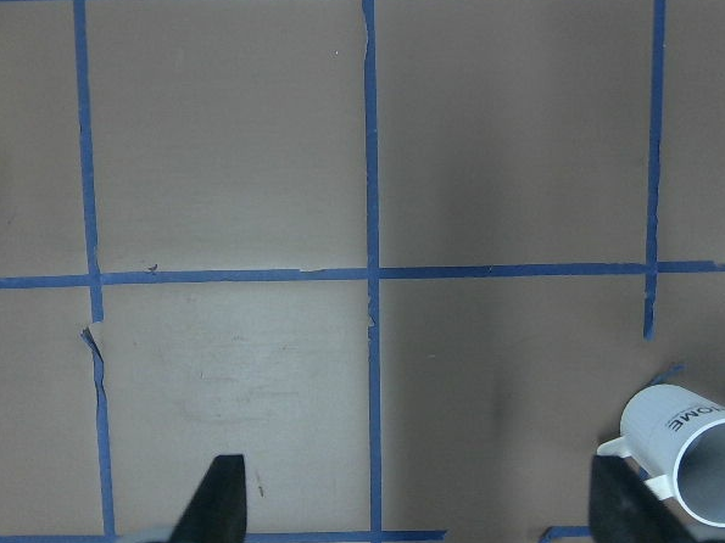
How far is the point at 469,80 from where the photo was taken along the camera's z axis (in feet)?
1.549

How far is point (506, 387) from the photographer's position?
0.500 meters

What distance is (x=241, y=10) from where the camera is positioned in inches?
18.45

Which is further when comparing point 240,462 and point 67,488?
point 67,488

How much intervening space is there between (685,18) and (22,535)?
2.427 feet

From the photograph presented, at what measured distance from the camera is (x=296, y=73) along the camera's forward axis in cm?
47.4

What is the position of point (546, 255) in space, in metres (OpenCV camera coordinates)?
(0.160, -0.014, 0.487)

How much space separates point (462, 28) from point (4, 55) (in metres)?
0.386

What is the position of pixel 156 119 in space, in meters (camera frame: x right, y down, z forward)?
(-0.175, -0.129, 0.479)

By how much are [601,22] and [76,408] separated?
0.564m

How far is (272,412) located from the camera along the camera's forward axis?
0.505 m

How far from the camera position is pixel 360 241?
48.8 cm

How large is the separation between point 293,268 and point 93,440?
0.780 feet

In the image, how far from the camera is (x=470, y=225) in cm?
48.5

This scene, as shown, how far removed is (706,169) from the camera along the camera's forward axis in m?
0.476

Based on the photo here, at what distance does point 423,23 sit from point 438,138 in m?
0.095

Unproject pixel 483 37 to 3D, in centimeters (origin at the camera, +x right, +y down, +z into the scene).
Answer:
(10.1, -19.7, 46.8)

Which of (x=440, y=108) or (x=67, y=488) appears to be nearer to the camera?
(x=440, y=108)

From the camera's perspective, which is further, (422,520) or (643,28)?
(422,520)

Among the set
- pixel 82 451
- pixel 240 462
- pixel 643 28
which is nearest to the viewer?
pixel 240 462

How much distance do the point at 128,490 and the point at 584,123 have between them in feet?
1.692

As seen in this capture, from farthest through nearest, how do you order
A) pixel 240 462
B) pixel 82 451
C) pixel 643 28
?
pixel 82 451, pixel 643 28, pixel 240 462

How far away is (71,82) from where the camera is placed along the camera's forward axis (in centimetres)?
47.7
